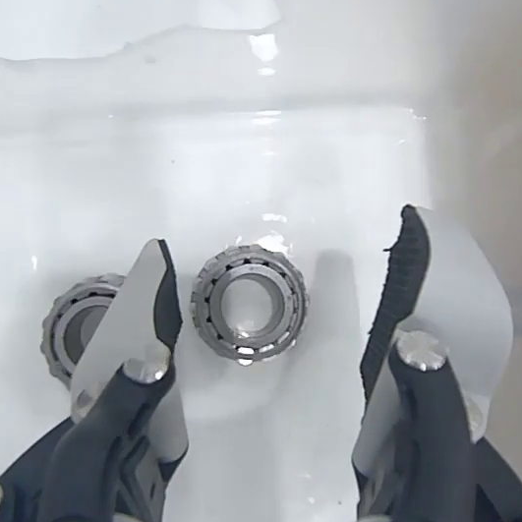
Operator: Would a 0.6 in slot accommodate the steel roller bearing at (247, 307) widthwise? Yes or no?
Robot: no
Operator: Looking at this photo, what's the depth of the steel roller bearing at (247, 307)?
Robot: Close to 0.15 m.
